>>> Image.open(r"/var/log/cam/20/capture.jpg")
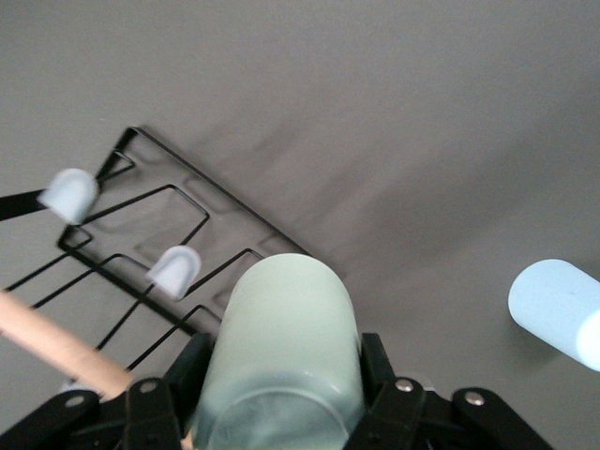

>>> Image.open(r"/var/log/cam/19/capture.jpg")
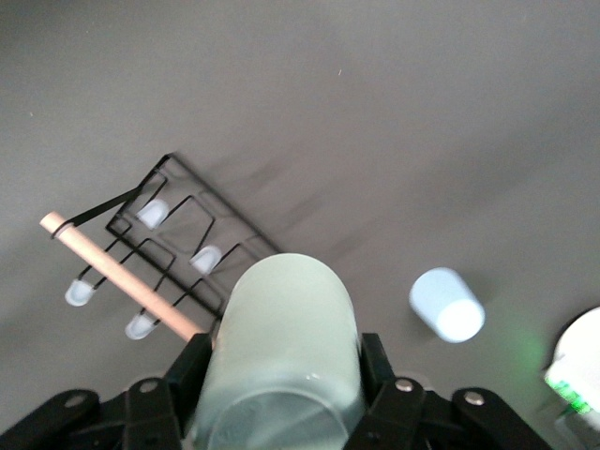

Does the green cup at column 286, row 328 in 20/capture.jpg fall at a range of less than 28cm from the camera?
Yes.
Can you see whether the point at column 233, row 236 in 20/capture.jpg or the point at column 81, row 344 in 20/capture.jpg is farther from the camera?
The farther one is the point at column 233, row 236 in 20/capture.jpg.
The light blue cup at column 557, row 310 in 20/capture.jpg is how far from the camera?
Maybe 28.7cm.
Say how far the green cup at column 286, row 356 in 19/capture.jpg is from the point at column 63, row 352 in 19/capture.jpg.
Around 52.5cm.
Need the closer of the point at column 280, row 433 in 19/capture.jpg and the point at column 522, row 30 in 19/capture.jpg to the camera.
The point at column 280, row 433 in 19/capture.jpg.
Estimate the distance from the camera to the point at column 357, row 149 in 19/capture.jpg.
Roughly 46.0cm from the viewpoint.
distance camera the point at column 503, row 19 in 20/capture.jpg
About 29.8cm.
